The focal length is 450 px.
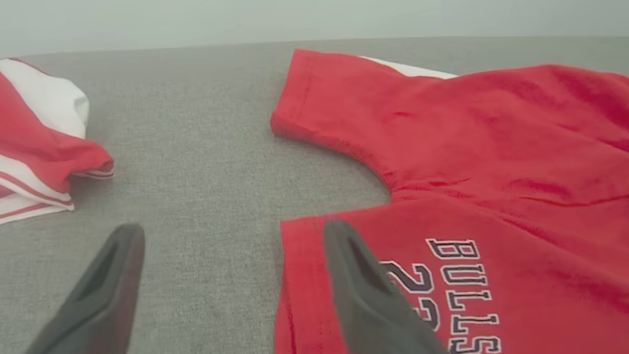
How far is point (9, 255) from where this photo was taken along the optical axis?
0.222m

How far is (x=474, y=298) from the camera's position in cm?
23.8

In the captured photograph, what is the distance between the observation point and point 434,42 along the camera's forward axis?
20.89 inches

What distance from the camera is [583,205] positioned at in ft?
0.972

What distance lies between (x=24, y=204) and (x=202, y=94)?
17.2 centimetres

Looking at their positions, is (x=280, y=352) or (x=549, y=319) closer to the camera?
(x=280, y=352)

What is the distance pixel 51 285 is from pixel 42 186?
2.32 inches

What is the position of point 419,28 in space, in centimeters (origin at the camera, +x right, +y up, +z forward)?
(16.1, 23.2, 75.2)

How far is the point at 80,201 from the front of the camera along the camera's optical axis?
0.257 m

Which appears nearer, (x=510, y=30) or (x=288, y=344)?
(x=288, y=344)

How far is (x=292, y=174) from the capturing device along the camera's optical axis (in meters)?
0.299

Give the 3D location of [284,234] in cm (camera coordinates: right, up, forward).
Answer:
(-1.7, -3.2, 25.1)

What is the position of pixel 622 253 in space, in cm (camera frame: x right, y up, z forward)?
(16.1, -4.1, 25.9)

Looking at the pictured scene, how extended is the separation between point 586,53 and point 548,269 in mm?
387

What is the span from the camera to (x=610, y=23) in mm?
843

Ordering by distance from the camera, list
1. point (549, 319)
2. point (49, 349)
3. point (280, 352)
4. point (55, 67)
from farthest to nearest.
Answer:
point (55, 67), point (549, 319), point (280, 352), point (49, 349)

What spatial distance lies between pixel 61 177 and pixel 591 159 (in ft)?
1.037

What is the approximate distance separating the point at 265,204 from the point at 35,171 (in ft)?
0.440

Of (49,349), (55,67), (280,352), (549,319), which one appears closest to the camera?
(49,349)

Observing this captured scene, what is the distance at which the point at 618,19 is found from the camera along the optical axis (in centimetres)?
84.3

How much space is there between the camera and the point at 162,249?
23.8 centimetres

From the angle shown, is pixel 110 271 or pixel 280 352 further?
pixel 280 352

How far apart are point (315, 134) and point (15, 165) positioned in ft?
0.619
